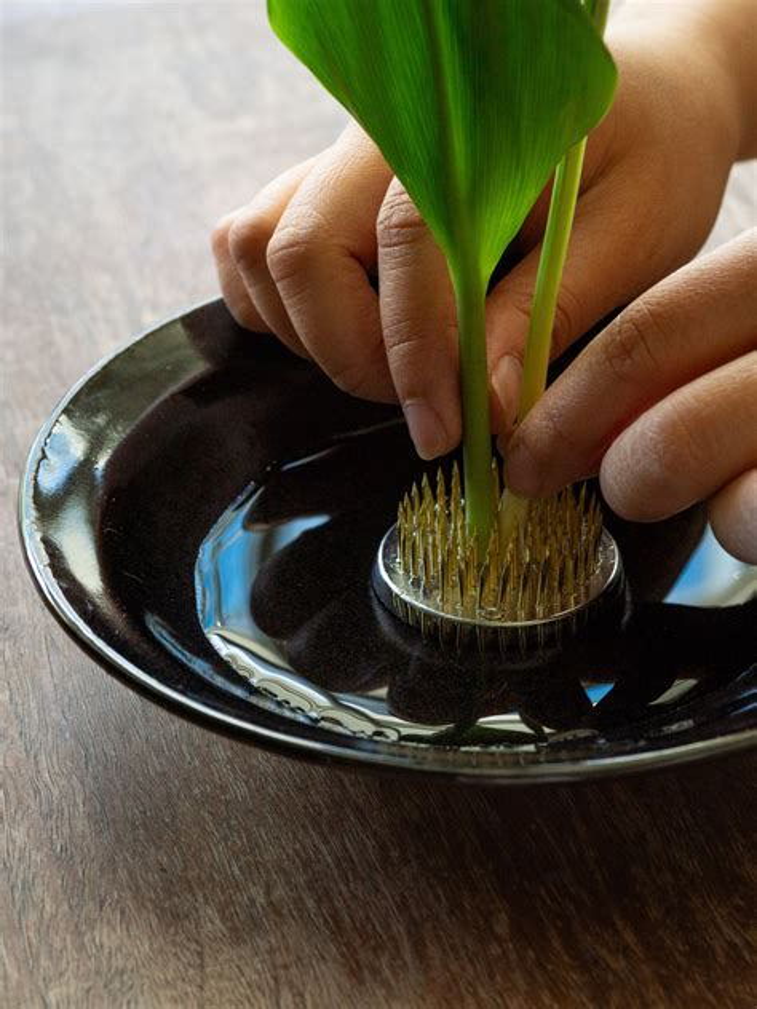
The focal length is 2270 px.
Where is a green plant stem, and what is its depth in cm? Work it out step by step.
Location: (475, 404)
Edge pixels: (465, 257), (481, 557)
Apparent size = √((481 − 465)² + (557 − 257)²) = 300 px
Physical size ≈ 6.8 cm
Distance = focal length × physical size / apparent size = 2270 × 6.8 / 300 = 51.5 cm
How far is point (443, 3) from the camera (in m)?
0.447
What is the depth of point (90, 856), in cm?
50.0
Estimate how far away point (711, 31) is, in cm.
62.6
